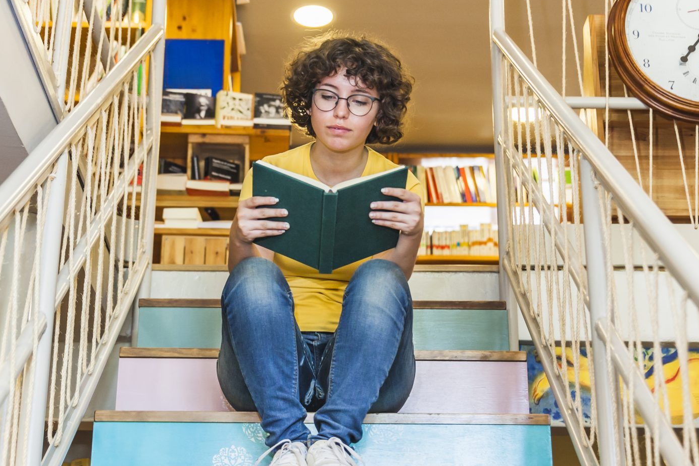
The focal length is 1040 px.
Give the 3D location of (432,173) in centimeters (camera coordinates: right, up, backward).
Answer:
(48, 34, -599)

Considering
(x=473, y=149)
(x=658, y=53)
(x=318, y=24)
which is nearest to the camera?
(x=658, y=53)

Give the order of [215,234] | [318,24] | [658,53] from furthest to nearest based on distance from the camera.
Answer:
[318,24] > [215,234] > [658,53]

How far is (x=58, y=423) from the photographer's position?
1.63 m

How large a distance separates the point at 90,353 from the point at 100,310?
114 millimetres

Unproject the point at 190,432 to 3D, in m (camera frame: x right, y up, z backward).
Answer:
(-0.28, -0.35, -1.80)

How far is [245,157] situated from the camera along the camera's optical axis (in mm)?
4211

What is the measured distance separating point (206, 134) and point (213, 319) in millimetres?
1876

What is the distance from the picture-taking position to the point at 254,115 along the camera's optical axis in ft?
13.7

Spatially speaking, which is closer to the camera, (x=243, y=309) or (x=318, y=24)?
(x=243, y=309)

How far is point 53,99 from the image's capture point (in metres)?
2.04

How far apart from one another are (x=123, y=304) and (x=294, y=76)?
0.60 metres

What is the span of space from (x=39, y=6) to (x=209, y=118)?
876mm

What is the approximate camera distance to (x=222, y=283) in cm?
261

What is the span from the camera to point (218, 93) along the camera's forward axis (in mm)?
4187

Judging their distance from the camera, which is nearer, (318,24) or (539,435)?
(539,435)

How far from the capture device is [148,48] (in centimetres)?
236

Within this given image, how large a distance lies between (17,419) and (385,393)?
2.18 ft

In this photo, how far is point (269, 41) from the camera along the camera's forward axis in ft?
16.5

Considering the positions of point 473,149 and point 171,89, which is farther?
point 473,149

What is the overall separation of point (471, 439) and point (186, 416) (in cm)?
49

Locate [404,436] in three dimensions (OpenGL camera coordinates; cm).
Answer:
(9, -35, -181)

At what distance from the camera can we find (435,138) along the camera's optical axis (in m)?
6.30
